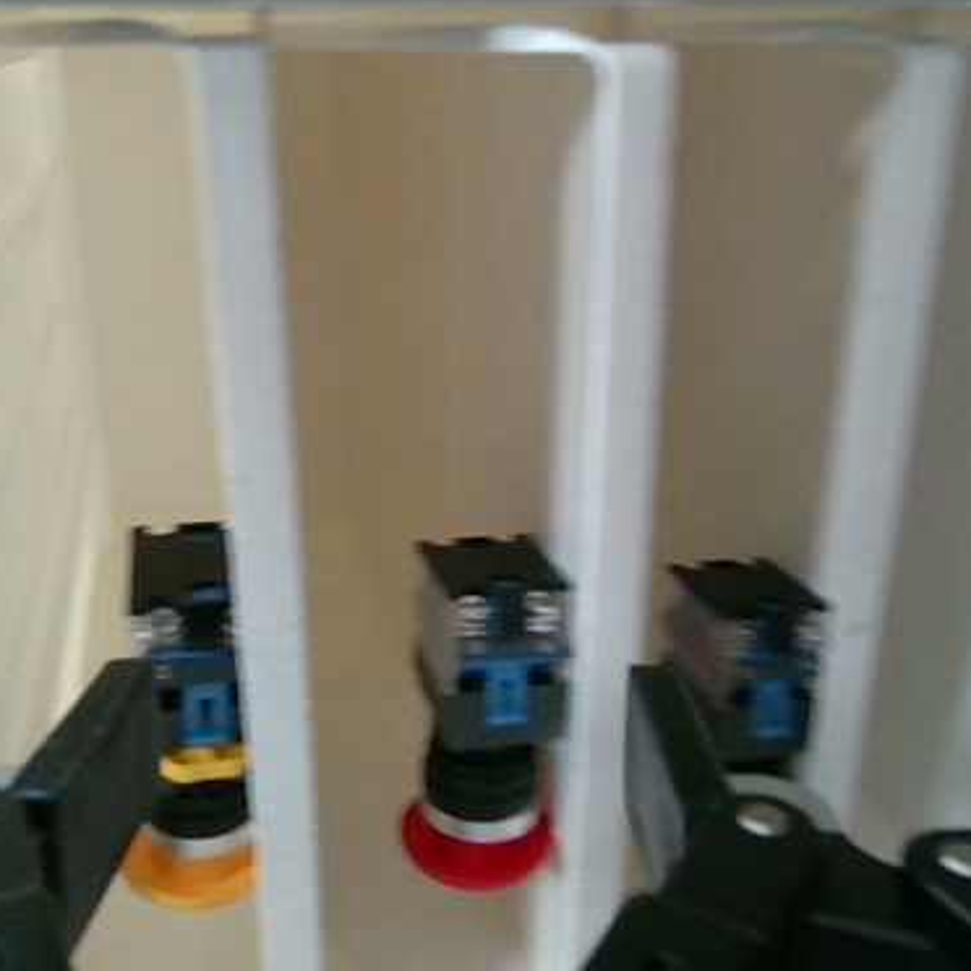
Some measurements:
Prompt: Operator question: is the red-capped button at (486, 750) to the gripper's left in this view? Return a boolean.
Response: False

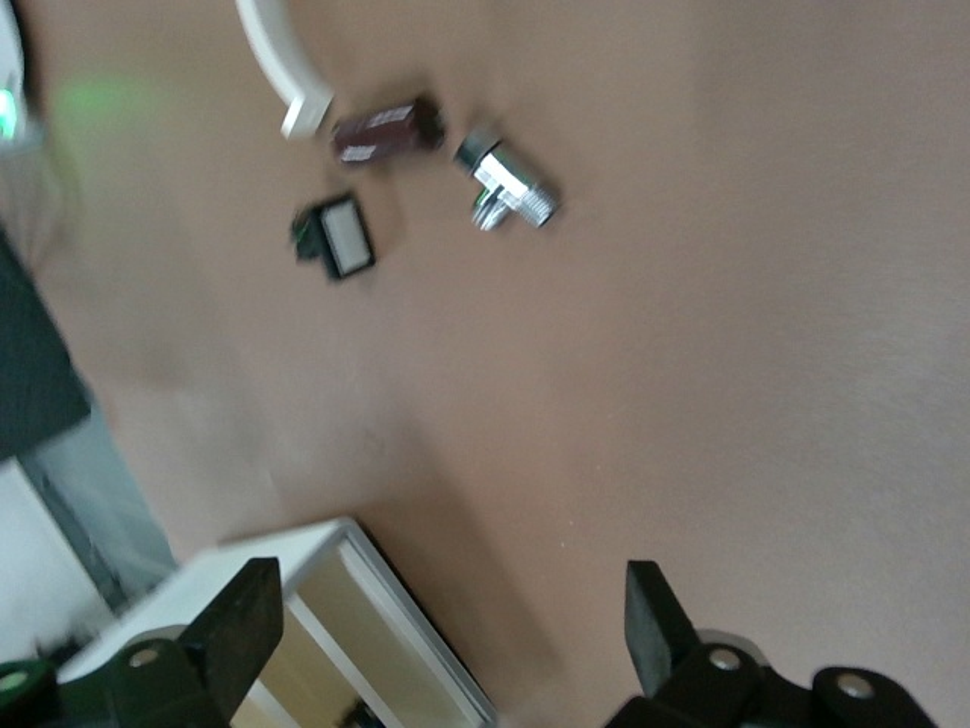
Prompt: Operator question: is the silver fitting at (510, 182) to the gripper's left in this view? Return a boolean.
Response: False

